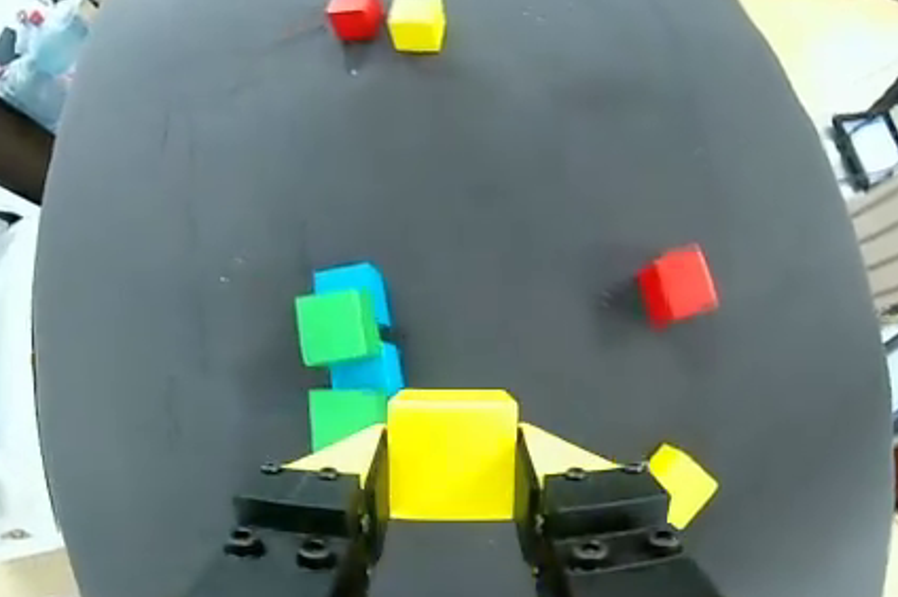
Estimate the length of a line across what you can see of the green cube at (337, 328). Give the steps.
True size ≈ 3.0 cm
Edges: (333, 294), (342, 361)
Apparent size = √((342 - 333)² + (361 - 294)²) = 68 px
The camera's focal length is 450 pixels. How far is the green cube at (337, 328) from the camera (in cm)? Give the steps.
Distance from the camera = focal length × true size / apparent size = 450 × 3.0 / 68 = 19.9 cm
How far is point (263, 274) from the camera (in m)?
0.261
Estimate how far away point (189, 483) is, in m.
0.230
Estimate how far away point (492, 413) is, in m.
0.100
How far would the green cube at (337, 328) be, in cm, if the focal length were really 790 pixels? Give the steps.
Distance from the camera = focal length × true size / apparent size = 790 × 3.0 / 68 = 34.9 cm
